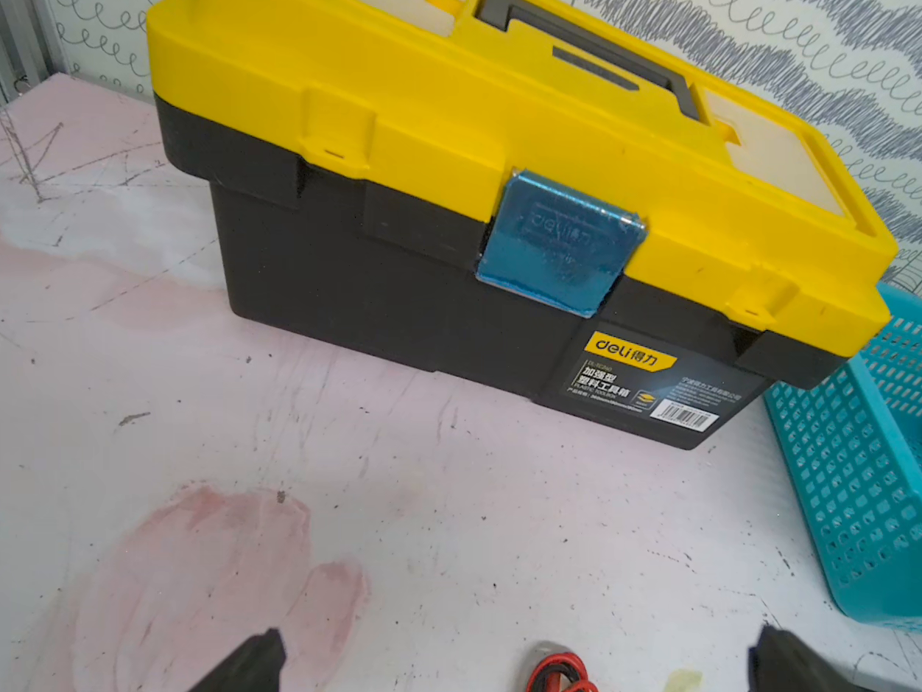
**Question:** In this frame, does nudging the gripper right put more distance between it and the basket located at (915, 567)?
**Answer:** No.

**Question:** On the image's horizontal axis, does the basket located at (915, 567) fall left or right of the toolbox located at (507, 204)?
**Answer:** Right.

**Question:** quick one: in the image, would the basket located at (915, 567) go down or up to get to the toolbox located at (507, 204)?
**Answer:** Up.

